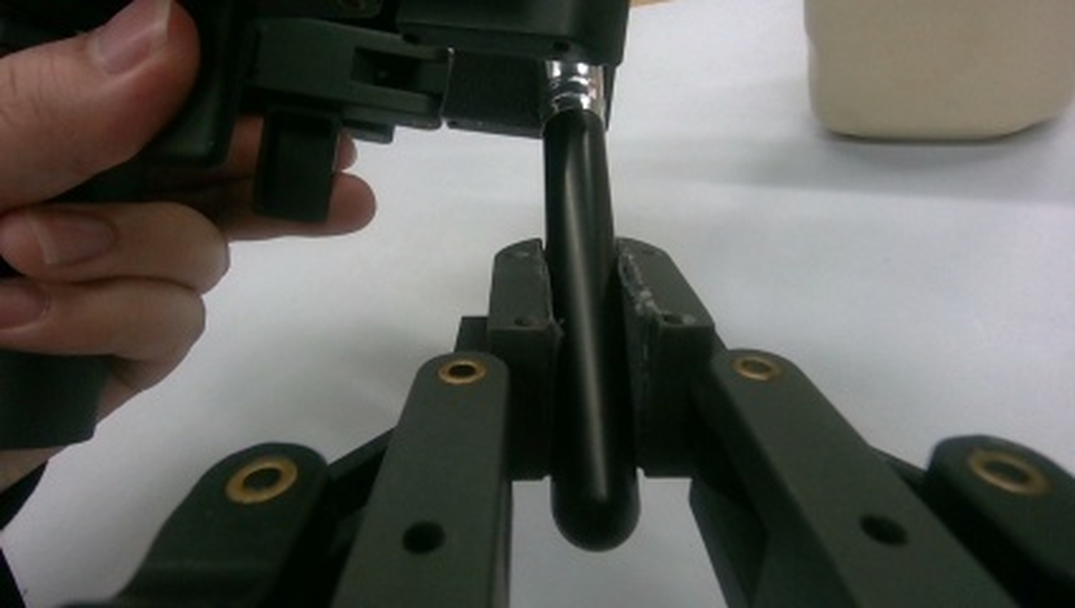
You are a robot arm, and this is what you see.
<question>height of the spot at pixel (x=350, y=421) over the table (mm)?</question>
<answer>0</answer>
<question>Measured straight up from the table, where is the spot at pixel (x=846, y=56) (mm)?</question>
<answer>38</answer>
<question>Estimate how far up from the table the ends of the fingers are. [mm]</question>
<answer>59</answer>
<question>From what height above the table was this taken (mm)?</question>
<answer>137</answer>
